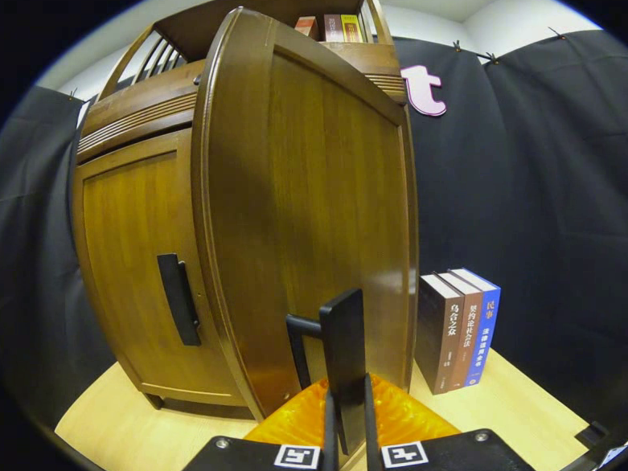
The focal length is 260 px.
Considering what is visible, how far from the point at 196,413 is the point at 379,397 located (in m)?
0.620

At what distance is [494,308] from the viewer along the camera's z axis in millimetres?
411

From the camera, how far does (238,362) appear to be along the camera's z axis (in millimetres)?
126

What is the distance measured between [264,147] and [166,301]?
353 millimetres

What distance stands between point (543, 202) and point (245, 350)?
113.4 centimetres

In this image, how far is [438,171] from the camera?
0.883 meters

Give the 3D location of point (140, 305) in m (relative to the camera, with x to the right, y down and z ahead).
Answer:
(-0.308, 0.127, 0.358)

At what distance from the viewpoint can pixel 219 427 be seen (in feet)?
1.291

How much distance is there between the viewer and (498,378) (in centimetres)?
42.3

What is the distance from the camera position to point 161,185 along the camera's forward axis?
1.057ft

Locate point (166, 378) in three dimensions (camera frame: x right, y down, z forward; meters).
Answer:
(-0.324, 0.325, 0.392)

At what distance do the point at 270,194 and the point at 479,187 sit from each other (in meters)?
1.023

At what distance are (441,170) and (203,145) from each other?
0.973 metres

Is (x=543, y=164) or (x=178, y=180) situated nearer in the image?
(x=178, y=180)

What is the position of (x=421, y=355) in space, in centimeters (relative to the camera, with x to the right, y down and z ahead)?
(27.0, 34.5, 54.4)

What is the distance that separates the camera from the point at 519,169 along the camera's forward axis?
81.2 centimetres

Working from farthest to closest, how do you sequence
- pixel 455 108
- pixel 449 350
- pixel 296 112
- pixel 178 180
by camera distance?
pixel 455 108 → pixel 449 350 → pixel 178 180 → pixel 296 112

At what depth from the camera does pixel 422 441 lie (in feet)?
0.173

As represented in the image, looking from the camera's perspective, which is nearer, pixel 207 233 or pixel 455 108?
pixel 207 233

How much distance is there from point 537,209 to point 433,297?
2.462 feet

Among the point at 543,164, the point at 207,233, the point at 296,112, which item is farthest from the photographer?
the point at 543,164

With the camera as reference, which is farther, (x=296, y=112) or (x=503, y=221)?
(x=503, y=221)

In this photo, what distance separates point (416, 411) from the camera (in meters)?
0.079
